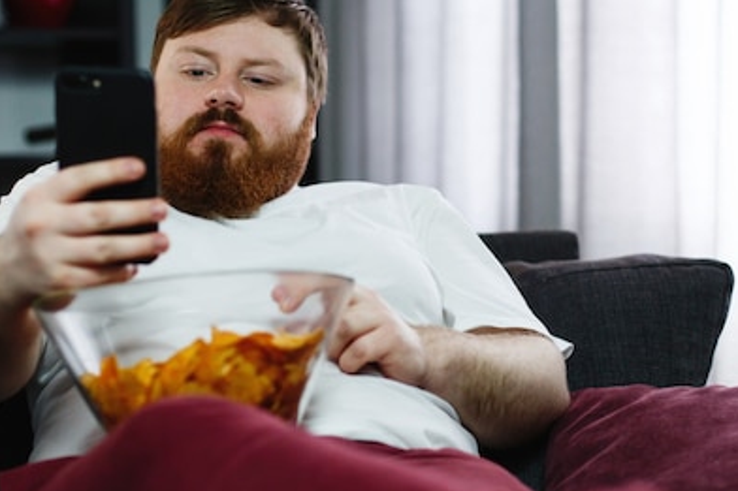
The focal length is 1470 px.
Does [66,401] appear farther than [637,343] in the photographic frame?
No

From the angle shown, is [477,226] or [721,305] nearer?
[721,305]

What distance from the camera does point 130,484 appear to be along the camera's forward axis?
0.98m

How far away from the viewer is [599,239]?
8.03ft

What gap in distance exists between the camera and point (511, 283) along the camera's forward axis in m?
1.71

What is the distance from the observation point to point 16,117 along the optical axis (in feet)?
12.4

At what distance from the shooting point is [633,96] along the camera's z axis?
2.36 m

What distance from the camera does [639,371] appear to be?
1735 millimetres

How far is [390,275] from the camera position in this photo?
162 centimetres

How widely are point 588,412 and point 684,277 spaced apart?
0.29 metres

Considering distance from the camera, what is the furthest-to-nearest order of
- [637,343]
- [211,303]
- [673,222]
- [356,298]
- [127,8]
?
[127,8] → [673,222] → [637,343] → [356,298] → [211,303]

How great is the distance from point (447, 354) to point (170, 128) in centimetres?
42

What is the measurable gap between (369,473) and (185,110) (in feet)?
2.80

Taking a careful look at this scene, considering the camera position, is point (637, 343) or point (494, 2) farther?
point (494, 2)

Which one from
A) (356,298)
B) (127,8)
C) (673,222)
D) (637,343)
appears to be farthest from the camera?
(127,8)

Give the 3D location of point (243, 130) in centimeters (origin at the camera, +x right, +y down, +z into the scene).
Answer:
(-14, -13, 169)

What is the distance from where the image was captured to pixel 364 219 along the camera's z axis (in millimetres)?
1736

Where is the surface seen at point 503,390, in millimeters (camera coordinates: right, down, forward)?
(141, 152, 1534)

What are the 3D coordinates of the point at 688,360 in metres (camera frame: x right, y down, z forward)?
(0.38, 0.14, 1.75)

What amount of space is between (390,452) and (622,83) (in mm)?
1182

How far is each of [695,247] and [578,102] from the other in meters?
0.39

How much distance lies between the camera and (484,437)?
5.19ft

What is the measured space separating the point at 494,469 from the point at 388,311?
0.21 m
